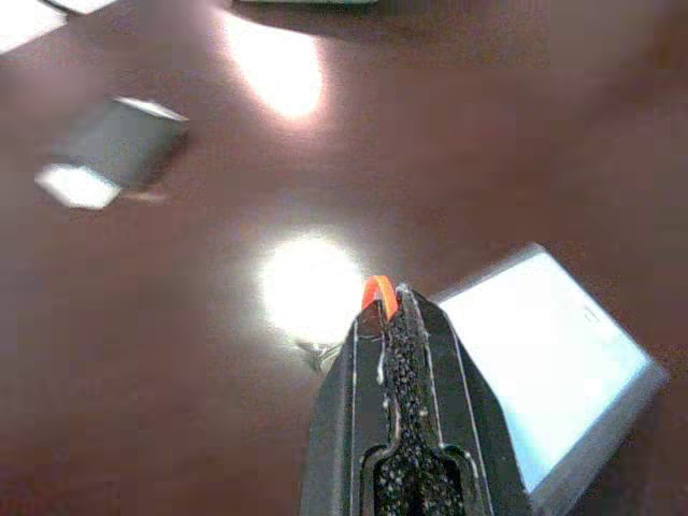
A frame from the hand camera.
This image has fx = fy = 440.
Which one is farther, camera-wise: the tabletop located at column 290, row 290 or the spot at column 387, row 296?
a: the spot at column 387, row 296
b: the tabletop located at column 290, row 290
b
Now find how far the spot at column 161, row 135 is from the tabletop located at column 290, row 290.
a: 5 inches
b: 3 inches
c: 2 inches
a
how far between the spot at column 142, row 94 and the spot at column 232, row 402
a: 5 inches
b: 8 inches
b
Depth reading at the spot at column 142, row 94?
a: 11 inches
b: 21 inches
a
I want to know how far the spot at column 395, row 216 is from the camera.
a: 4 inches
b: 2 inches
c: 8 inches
c
